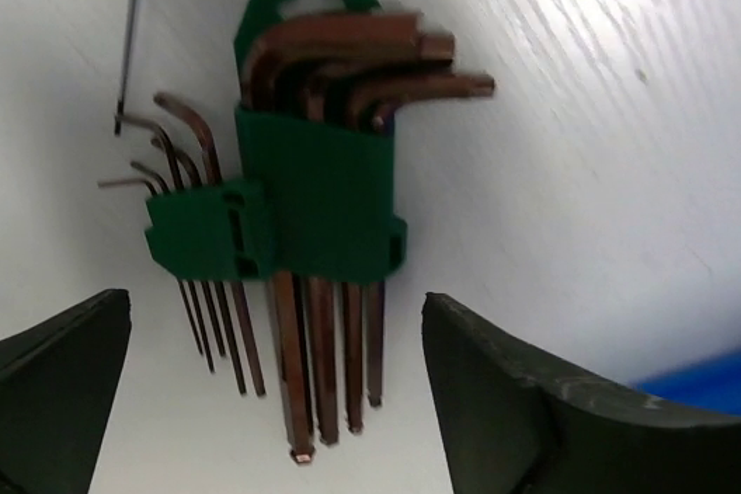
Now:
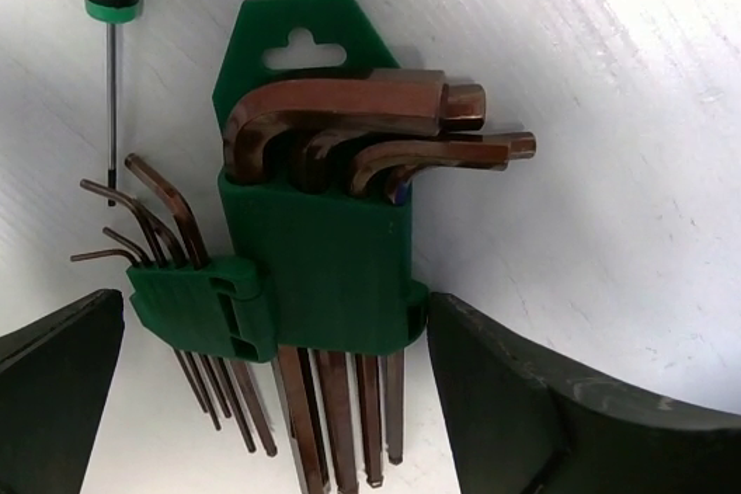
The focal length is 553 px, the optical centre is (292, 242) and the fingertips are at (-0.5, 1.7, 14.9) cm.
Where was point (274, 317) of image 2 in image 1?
[275, 238]
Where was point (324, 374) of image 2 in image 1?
[313, 305]
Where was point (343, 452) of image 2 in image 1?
[327, 395]
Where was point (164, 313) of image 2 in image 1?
[175, 242]
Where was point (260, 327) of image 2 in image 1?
[262, 244]
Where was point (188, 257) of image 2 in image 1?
[204, 181]
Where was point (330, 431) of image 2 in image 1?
[316, 371]
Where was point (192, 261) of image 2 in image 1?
[207, 184]
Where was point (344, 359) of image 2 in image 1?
[332, 291]
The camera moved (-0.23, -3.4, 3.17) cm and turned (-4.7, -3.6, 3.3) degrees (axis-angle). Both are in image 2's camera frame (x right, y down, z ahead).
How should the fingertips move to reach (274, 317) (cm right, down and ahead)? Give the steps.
Same point in image 1: (275, 238)
Lens distortion: small
Corrected for the turn = (275, 238) rotated by (4.7, 3.6, -3.3) degrees = (308, 193)
Disparity in y = 193 - 317 = -124 px
Pixels from centre = 193 - 242 = -49 px
Depth = (focal length * move down - pixels from centre * move ahead) / disparity = (553 * (-3.4) - (-49) * 3.17) / (-124) = (-1880.2 - (-155.33)) / (-124) = -1724.87 / (-124) = 13.9 cm
Right of the camera = (x - centre x) * depth / focal length = (274 - 292) * 13.9 / 553 = -0.5 cm
Down from the camera = (y - centre y) * depth / focal length = (317 - 242) * 13.9 / 553 = 1.9 cm
From the fingertips = (right, down, depth) - fingertips = (-0.5, 1.9, 13.9) - (-0.5, 1.7, 14.9) = (0.0, 0.2, -1.0) cm
Is that point where the fingertips would close? yes
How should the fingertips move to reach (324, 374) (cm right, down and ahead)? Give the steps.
Same point in image 1: (313, 305)
Lens distortion: small
Corrected for the turn = (313, 305) rotated by (4.7, 3.6, -3.3) degrees = (350, 257)
Disparity in y = 257 - 374 = -117 px
Pixels from centre = 257 - 242 = 15 px
Depth = (focal length * move down - pixels from centre * move ahead) / disparity = (553 * (-3.4) - 15 * 3.17) / (-117) = (-1880.2 - 47.55) / (-117) = -1927.75 / (-117) = 16.5 cm
Right of the camera = (x - centre x) * depth / focal length = (324 - 292) * 16.5 / 553 = 1.0 cm
Down from the camera = (y - centre y) * depth / focal length = (374 - 242) * 16.5 / 553 = 3.9 cm
From the fingertips = (right, down, depth) - fingertips = (1.0, 3.9, 16.5) - (-0.5, 1.7, 14.9) = (1.5, 2.2, 1.6) cm
Is that point where the fingertips would close? no
